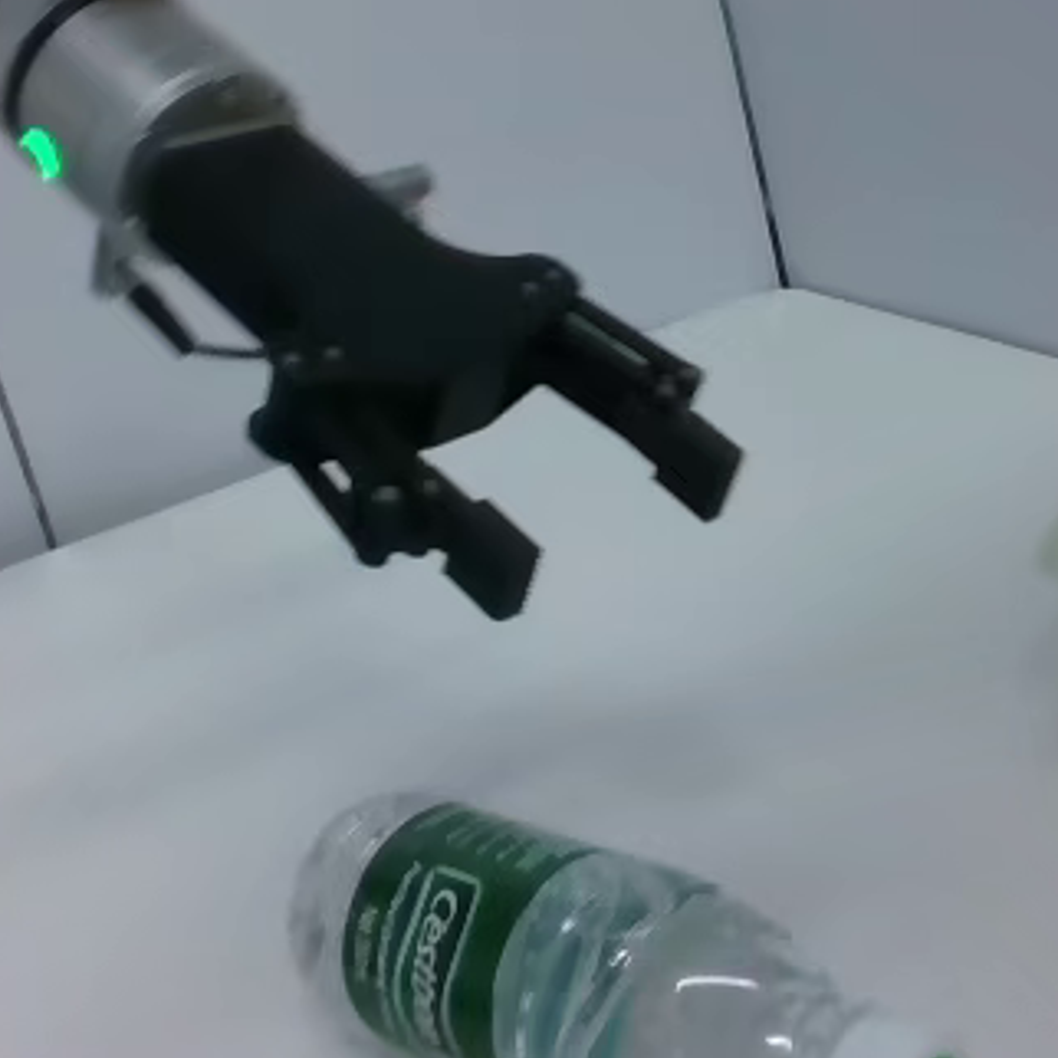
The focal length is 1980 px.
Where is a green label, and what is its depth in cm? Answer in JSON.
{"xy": [455, 878], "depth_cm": 46.3}
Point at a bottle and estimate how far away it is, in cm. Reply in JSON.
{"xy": [576, 984], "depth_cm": 43.3}
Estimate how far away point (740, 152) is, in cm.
104.8
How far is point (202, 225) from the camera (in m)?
0.468
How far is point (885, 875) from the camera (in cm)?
52.9
